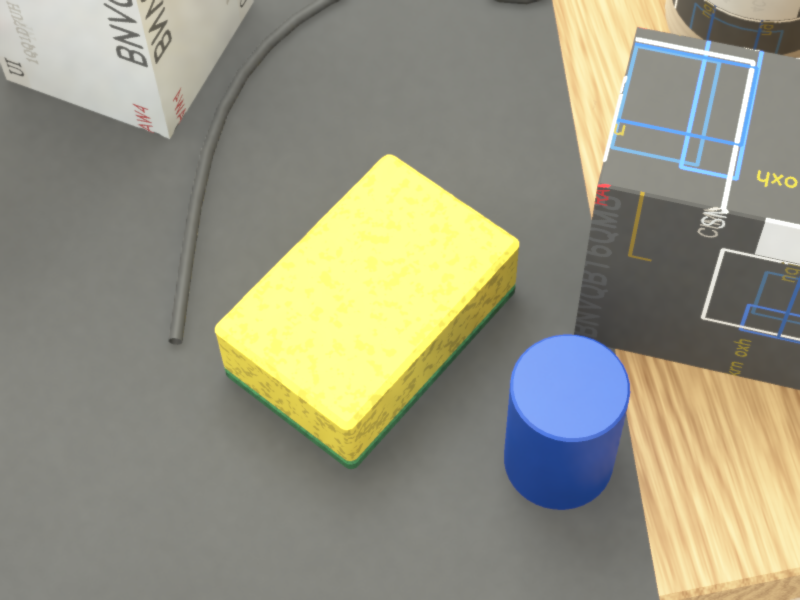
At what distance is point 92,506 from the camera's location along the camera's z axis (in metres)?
0.559

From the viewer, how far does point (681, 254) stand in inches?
20.48

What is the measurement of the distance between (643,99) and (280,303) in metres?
0.139

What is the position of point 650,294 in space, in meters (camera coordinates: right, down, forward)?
(0.083, -0.002, 0.546)

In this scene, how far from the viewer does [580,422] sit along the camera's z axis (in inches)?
20.03

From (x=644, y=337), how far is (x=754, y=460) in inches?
2.20

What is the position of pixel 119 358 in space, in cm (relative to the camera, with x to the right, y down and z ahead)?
(-10.0, 2.1, 58.6)

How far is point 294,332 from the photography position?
55.1 centimetres

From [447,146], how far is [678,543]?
0.580 ft

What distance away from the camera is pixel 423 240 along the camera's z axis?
56.7cm

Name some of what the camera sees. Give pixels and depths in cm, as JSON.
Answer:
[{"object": "sponge", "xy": [368, 309], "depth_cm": 55.5}]

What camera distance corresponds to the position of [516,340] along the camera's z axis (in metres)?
0.587

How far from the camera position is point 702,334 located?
559mm

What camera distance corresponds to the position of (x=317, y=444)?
0.566 m

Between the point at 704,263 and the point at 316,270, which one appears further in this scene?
the point at 316,270

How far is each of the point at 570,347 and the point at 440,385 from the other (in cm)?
7.1

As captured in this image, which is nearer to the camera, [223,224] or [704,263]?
[704,263]

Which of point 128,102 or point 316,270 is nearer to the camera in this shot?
point 316,270
